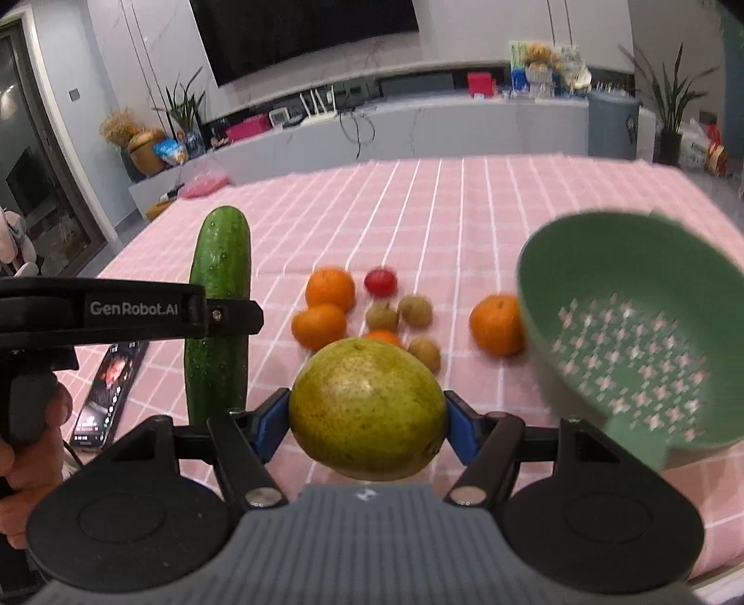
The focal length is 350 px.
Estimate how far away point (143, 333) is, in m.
0.09
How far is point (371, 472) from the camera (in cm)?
10.8
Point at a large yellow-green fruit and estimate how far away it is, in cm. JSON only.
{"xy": [368, 407], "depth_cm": 10.6}
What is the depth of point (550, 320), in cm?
23.6
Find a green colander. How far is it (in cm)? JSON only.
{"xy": [628, 335], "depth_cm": 22.2}
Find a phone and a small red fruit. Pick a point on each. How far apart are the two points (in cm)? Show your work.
Phone: pixel (109, 391), depth: about 29.7 cm
Small red fruit: pixel (380, 280), depth: about 31.5 cm
Gap in the image plane: about 31.7 cm
Depth gap = 31.5 - 29.7 = 1.8 cm
Distance = sqrt(gap in the image plane^2 + depth gap^2) = sqrt(31.7^2 + 1.8^2) = 31.8 cm
